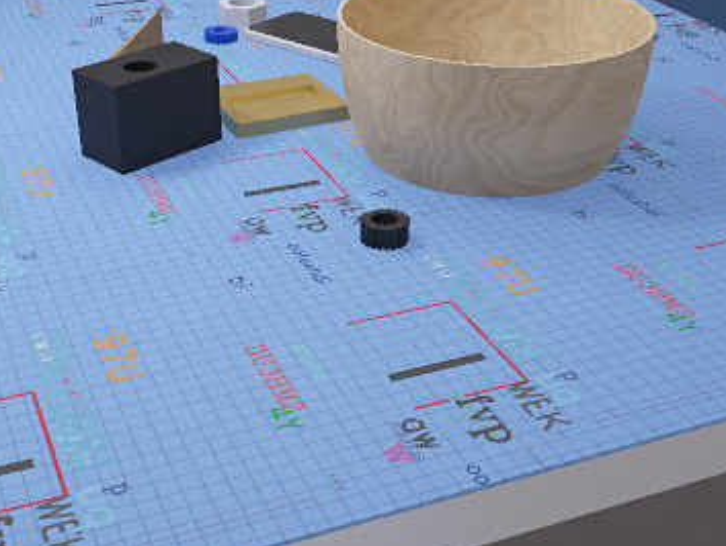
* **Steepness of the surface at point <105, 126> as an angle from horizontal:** 90°
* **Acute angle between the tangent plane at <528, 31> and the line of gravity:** 8°
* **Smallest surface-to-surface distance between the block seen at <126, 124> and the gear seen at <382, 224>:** 0.167 meters
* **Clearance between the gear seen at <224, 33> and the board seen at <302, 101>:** 0.122 meters
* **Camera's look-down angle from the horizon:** 29°
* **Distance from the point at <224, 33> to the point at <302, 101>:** 0.168 meters
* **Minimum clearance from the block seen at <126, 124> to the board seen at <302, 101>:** 0.011 meters
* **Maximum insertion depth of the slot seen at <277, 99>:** 0.005 meters
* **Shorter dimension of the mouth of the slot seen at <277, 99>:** 0.038 meters
